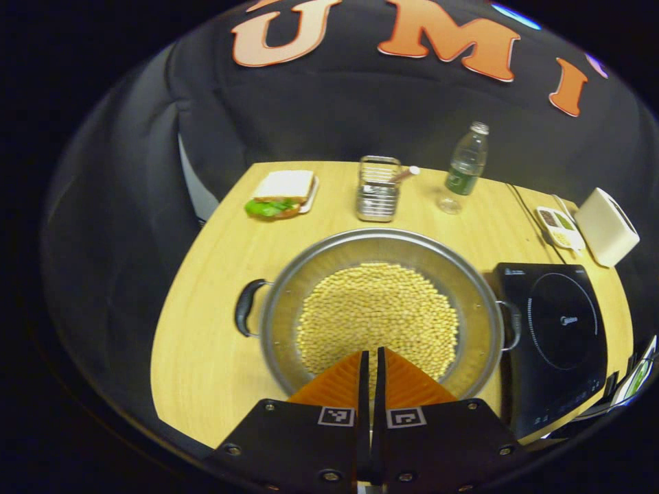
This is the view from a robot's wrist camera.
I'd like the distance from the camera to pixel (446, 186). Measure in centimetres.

39 centimetres

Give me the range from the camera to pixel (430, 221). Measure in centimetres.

40 centimetres

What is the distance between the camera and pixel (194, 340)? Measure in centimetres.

28 centimetres

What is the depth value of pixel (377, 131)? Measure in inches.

20 inches

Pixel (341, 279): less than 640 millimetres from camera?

yes

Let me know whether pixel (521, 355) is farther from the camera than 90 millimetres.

yes

